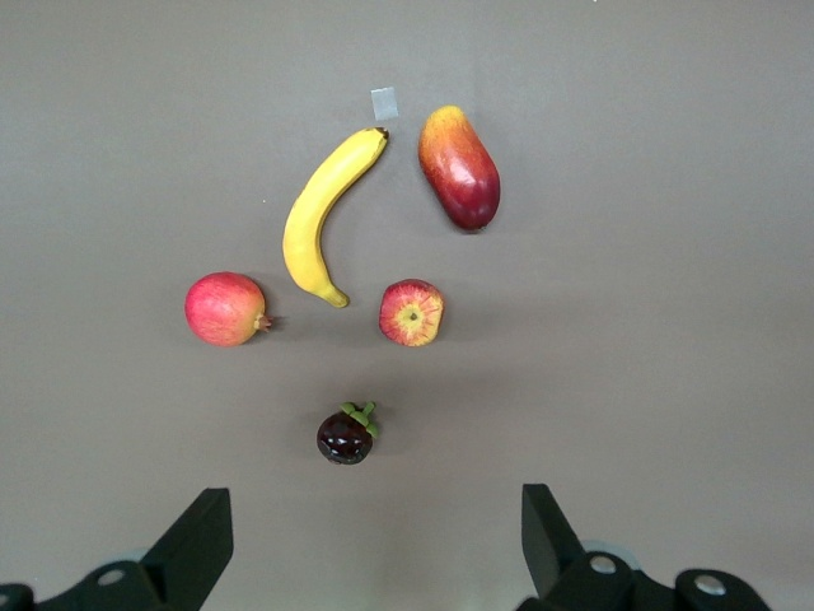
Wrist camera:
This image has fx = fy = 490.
- With only leftward moves allowed in the camera's view, which of the elongated red-yellow fruit at column 459, row 168 or the red fruit at column 224, row 308 should be moved to close the gap between them?
- The elongated red-yellow fruit
- Zoomed in at the bottom of this image and scrolling up, which of the banana or the red fruit at column 224, row 308 comes into view first?
- The red fruit
- Suppose the red fruit at column 224, row 308 gets flicked horizontally so it leaves the picture as soon as possible. Does it go left or right?
- Left
